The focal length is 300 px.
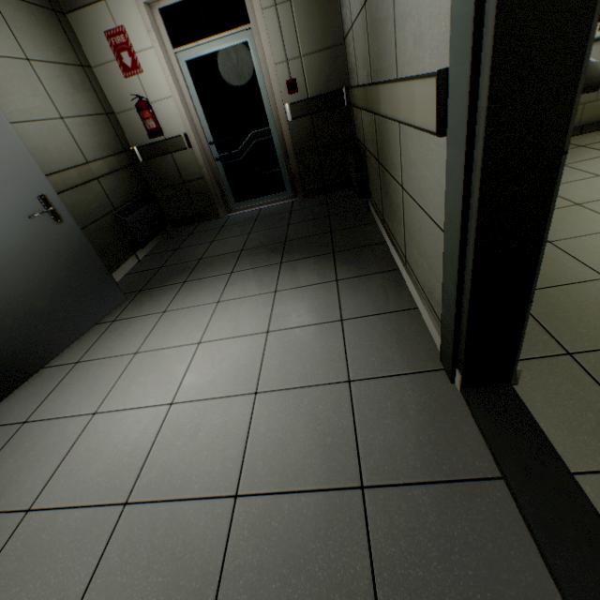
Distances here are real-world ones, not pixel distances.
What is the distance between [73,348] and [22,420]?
688 millimetres

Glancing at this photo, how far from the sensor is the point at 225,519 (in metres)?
1.14

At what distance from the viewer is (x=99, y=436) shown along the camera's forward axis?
5.31ft

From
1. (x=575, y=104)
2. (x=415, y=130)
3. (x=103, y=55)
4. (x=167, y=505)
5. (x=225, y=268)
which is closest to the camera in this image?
(x=575, y=104)

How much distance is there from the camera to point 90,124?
348 cm

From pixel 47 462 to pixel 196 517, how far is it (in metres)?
0.99

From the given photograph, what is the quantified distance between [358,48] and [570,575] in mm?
3297

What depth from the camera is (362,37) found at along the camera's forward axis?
2250 mm

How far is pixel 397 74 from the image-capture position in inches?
59.5

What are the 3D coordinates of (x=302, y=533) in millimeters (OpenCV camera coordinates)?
(8, 812, 1042)

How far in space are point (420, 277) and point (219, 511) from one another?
151 cm

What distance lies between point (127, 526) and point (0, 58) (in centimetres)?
380

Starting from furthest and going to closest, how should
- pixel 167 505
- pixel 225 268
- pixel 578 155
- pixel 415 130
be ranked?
1. pixel 578 155
2. pixel 225 268
3. pixel 415 130
4. pixel 167 505

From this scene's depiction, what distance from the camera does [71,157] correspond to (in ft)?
10.3

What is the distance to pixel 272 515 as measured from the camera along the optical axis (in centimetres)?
111

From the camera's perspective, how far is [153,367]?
2.00m

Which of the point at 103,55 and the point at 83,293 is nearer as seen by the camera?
the point at 83,293

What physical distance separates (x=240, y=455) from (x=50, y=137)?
11.6 feet

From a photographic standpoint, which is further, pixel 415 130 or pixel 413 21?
pixel 415 130

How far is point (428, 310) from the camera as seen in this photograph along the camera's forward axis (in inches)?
65.7

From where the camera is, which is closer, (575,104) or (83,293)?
(575,104)

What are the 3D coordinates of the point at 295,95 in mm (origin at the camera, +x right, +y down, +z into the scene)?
(-53, -2561, 3750)

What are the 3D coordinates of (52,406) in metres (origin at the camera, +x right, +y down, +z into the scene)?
(-1.57, 0.68, 1.91)
